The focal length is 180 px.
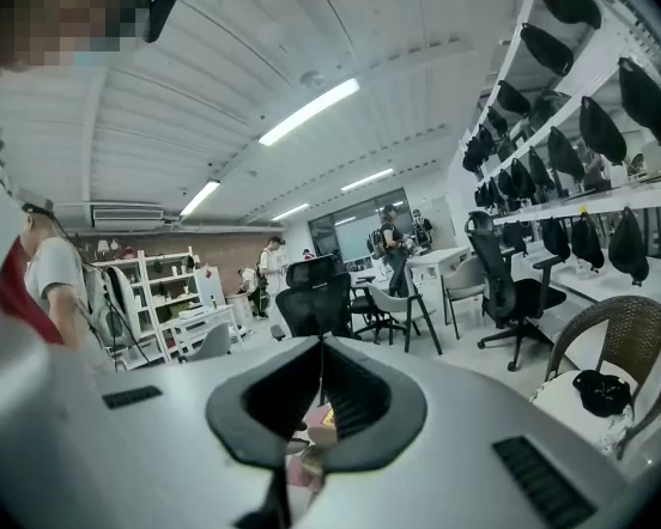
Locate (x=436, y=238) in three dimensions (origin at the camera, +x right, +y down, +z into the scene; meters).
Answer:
(2.657, -0.616, 4.142)

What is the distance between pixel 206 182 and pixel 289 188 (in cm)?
208.7

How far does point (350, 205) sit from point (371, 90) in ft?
9.38

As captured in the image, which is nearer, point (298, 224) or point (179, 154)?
point (179, 154)

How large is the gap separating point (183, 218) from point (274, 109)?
10.342 ft

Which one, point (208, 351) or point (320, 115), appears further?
point (320, 115)

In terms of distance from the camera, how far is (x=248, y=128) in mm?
1771

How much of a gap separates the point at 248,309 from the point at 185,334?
2.77m

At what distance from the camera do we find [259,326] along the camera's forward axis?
388.9 centimetres

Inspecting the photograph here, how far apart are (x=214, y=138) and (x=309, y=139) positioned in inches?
53.18

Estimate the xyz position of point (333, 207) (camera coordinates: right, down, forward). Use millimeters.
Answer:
(81, -1463, 4498)

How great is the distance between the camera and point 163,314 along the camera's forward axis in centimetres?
254.2

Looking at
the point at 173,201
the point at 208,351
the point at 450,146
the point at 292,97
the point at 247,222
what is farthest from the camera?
the point at 247,222

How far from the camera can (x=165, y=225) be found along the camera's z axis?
2.95 meters

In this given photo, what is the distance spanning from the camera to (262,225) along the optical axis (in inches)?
182.60

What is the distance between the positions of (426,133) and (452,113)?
2.073ft

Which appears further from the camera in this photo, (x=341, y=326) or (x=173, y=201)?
(x=173, y=201)

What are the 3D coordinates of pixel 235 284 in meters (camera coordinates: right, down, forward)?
(-2.467, 0.538, 4.367)

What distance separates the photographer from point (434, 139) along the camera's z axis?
2.70 metres

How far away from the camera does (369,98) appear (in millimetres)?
1740

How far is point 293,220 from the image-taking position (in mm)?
4581

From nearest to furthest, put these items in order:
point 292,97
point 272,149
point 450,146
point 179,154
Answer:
point 292,97 → point 179,154 → point 272,149 → point 450,146

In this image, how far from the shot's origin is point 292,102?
1.57 m
